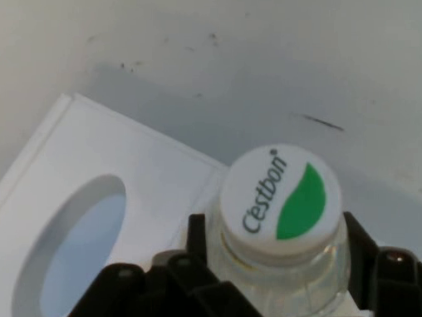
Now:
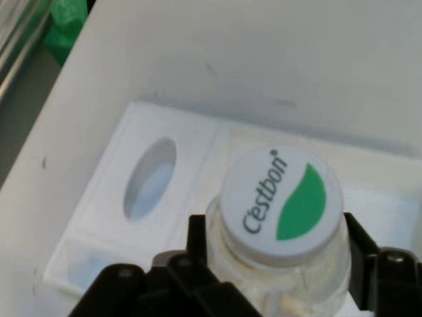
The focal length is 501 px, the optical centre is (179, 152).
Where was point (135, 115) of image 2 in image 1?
[67, 120]
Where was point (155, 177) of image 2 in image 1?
[95, 214]
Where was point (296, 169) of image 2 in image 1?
moved
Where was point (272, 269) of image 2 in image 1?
moved
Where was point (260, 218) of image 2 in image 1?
moved
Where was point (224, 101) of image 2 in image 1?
[224, 101]
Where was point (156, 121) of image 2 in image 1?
[101, 139]
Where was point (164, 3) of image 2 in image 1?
out of view
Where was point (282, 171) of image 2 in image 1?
moved
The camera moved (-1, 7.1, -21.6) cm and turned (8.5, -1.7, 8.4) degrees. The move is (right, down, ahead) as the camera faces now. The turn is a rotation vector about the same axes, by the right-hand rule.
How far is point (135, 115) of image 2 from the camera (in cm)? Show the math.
Same point in image 1: (67, 120)
Lens distortion: small
Without the rotation = (67, 120) rotated by (-8.5, 1.7, -8.4) degrees = (84, 210)
Disparity in y = 210 - 115 = 95 px
Pixels from centre = 210 - 152 = 58 px
Depth = (focal length * move down - pixels from centre * move ahead) / disparity = (501 * 7.1 - 58 * (-21.6)) / 95 = (3557.1 - (-1252.8)) / 95 = 4809.9 / 95 = 50.6 cm
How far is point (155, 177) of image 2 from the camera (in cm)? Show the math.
Same point in image 1: (95, 214)
Lens distortion: small
Without the rotation = (95, 214) rotated by (-8.5, 1.7, -8.4) degrees = (124, 302)
Disparity in y = 302 - 177 = 125 px
Pixels from centre = 302 - 152 = 150 px
Depth = (focal length * move down - pixels from centre * move ahead) / disparity = (501 * 7.1 - 150 * (-21.6)) / 125 = (3557.1 - (-3240)) / 125 = 6797.1 / 125 = 54.4 cm
